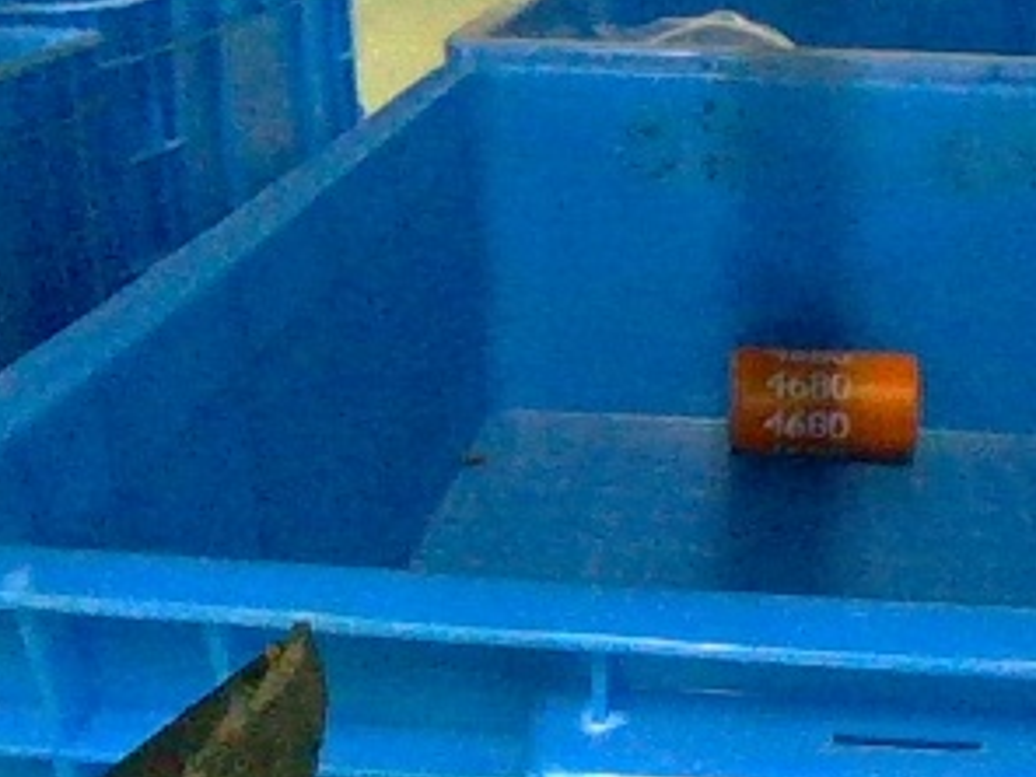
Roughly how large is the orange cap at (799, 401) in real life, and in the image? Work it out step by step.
True span ≈ 7.5 cm
Endpoints: (734, 398), (919, 409)
Apparent span = √((919 − 734)² + (409 − 398)²) = 185 px
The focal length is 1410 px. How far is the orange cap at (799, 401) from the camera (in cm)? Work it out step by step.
Distance from the camera = focal length × true span ÷ apparent span = 1410 × 7.5 ÷ 185 = 57.2 cm
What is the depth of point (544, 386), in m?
0.618
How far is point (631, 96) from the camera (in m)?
0.574
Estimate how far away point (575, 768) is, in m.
0.186
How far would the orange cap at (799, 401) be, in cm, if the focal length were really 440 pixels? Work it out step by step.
Distance from the camera = focal length × true span ÷ apparent span = 440 × 7.5 ÷ 185 = 17.8 cm
